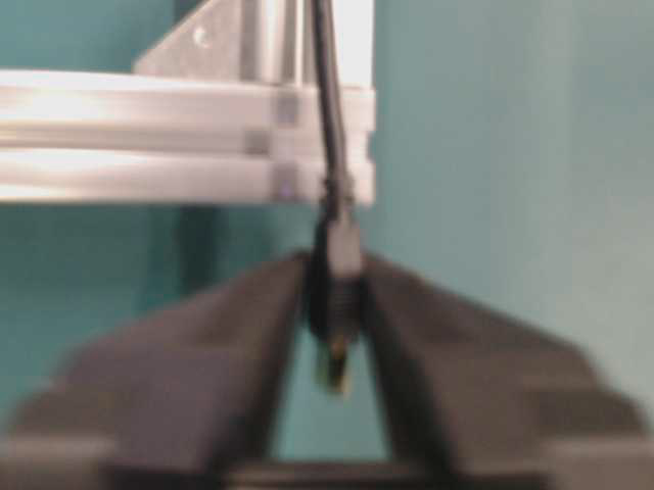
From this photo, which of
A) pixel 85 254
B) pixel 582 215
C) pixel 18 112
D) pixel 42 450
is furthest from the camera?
pixel 582 215

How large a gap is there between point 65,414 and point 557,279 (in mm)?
171

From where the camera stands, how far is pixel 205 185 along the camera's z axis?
0.166 metres

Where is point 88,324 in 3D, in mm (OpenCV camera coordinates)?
(-65, 24, 185)

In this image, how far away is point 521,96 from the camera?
201mm

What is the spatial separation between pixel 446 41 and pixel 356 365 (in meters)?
0.102

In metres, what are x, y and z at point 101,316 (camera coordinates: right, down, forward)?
(-0.061, 0.022, 0.185)

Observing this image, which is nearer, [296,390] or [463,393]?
[463,393]

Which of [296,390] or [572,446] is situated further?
[296,390]

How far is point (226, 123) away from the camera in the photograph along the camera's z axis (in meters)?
0.163

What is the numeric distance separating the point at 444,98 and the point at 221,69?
2.80 inches

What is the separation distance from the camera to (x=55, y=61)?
0.182 m

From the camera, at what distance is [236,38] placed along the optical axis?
16.6cm

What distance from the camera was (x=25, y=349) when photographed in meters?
0.183

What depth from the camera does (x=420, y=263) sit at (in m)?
0.198

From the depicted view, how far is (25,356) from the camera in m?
0.183

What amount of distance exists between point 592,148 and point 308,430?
0.409 ft

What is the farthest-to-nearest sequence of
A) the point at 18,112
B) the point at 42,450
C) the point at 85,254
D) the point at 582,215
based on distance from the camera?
the point at 582,215
the point at 85,254
the point at 18,112
the point at 42,450

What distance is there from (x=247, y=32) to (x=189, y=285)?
73mm

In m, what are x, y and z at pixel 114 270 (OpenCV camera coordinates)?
(-0.057, 0.008, 0.186)

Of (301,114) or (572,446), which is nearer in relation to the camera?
(572,446)

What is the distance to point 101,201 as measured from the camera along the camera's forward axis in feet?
0.535

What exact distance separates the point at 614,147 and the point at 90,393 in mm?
186
